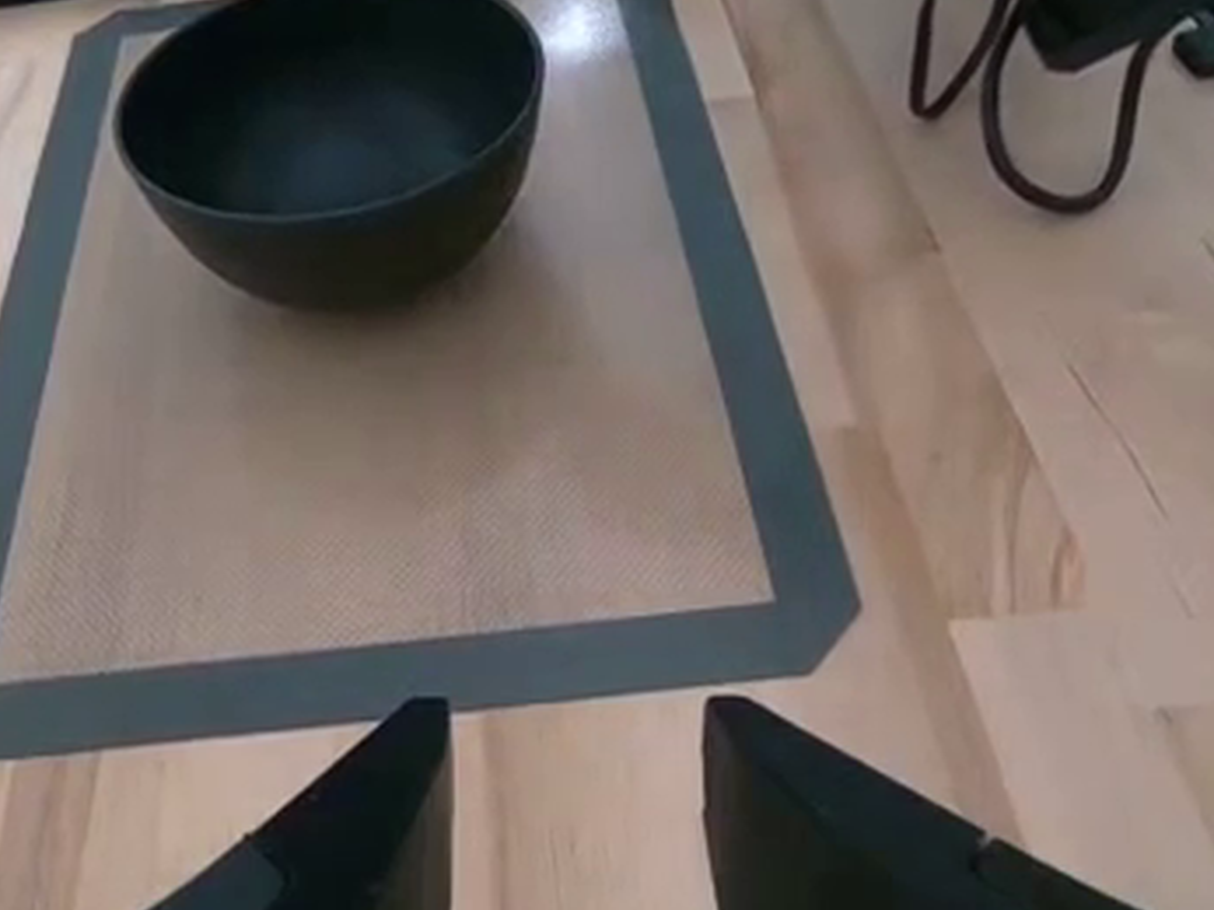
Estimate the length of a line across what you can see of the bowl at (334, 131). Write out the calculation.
Physical span: about 14.1 cm
Opposite edges: (113, 141), (533, 141)
Span in pixels = 533 - 113 = 420 px
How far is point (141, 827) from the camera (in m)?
0.319
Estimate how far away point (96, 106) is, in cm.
53.2
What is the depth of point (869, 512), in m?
0.356
